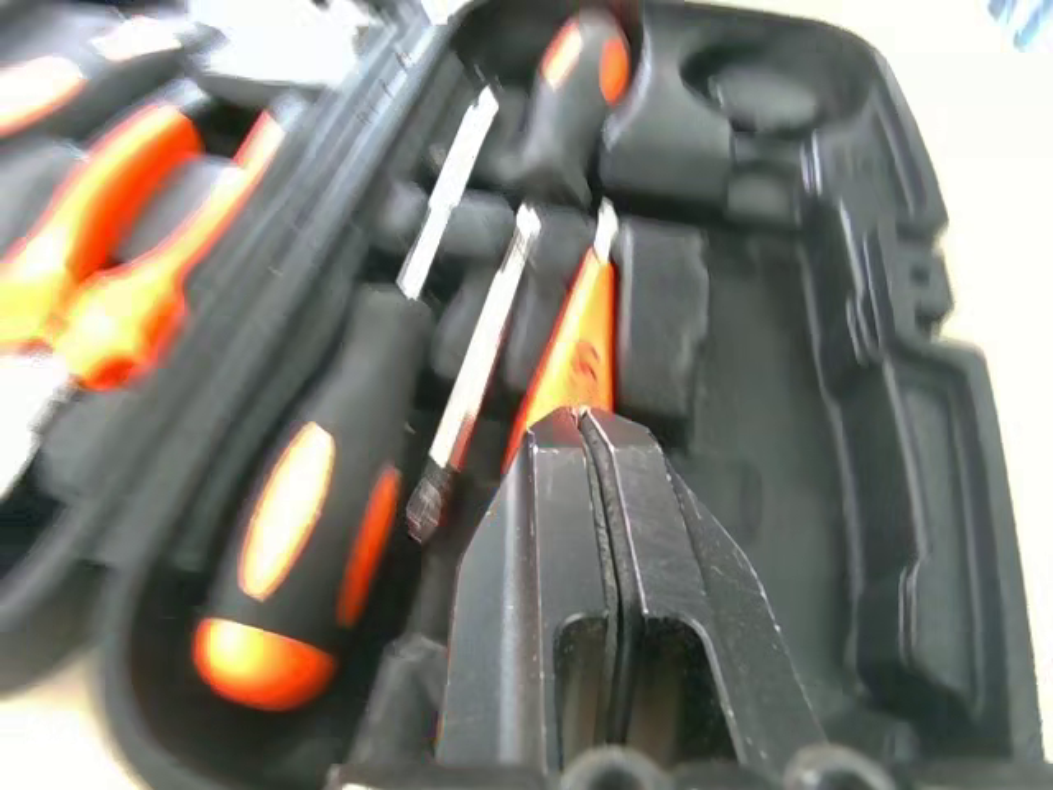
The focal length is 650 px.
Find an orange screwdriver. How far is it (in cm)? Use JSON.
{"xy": [107, 328], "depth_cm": 13.3}
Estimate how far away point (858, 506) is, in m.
0.13
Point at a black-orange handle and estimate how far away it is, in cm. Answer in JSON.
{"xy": [293, 580], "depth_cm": 10.7}
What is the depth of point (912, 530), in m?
0.11
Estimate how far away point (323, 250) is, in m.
0.15
